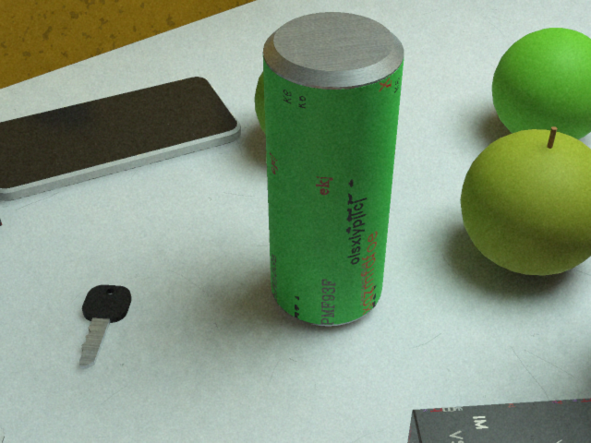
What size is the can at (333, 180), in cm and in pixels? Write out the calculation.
Physical span: about 13.8 cm
Endpoints: (333, 12), (333, 325)
Span in the image = 325 - 12 = 313 px
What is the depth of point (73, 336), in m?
0.372
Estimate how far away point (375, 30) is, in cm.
31.0
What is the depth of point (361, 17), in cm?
31.8
